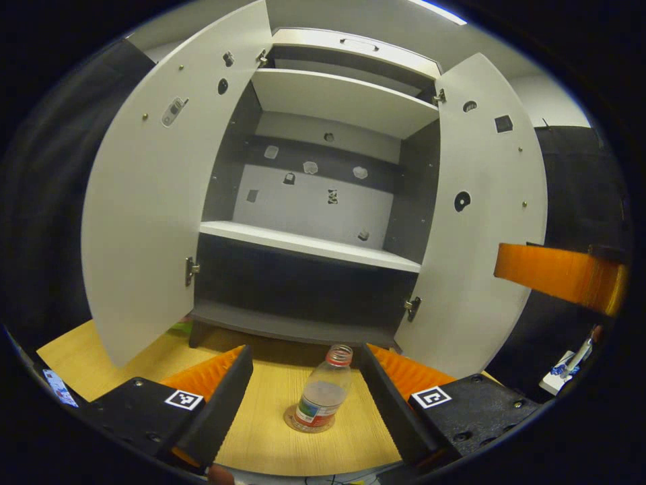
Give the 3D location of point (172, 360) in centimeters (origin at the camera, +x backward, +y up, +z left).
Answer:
(-29.4, -27.2, 29.9)

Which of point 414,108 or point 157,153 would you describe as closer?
point 157,153

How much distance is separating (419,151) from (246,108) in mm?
471

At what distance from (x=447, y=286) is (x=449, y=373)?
16.2 centimetres

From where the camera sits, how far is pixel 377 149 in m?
0.621

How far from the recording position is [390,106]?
433 mm

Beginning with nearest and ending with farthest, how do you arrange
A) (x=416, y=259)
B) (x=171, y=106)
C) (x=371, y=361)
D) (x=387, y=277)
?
(x=371, y=361), (x=171, y=106), (x=416, y=259), (x=387, y=277)

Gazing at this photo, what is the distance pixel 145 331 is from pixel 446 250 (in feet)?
1.619

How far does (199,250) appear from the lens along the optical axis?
362mm

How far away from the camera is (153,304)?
0.220 metres

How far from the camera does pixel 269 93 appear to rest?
45.0 cm

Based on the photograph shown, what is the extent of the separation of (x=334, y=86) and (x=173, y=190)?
450mm

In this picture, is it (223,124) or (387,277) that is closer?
(223,124)

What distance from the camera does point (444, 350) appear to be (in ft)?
0.851

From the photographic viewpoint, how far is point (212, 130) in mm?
287

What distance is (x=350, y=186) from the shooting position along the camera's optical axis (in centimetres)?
62.8

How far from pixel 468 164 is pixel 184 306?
1.898ft

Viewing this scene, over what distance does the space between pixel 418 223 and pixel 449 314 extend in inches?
10.33

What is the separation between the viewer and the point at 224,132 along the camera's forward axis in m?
0.357

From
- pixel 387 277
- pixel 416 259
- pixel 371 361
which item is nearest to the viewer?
pixel 371 361

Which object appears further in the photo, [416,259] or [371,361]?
[416,259]

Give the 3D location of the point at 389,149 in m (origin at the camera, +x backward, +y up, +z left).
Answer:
(-0.625, 0.346, -0.222)

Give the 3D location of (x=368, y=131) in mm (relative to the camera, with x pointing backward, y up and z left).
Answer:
(-610, 410, -155)
